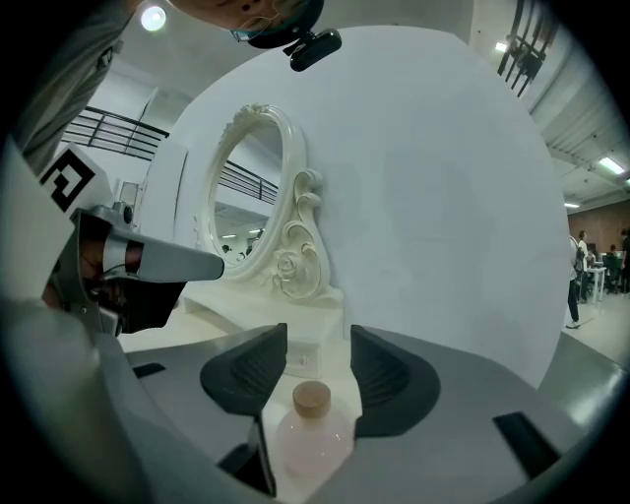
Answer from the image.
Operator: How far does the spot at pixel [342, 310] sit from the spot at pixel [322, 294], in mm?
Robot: 57
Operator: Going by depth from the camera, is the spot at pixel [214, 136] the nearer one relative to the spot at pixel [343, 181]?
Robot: no
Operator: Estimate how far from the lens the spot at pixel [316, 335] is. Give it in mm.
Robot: 207
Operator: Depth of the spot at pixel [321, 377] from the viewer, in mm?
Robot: 207
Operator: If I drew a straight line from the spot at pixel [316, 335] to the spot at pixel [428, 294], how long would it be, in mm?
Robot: 234
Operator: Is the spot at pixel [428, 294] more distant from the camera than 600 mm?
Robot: no
